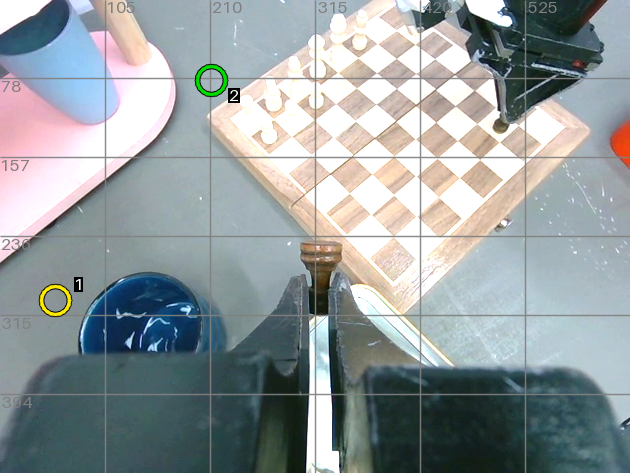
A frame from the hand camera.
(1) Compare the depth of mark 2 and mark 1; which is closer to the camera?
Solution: mark 1
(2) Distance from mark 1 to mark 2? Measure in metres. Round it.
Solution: 0.29
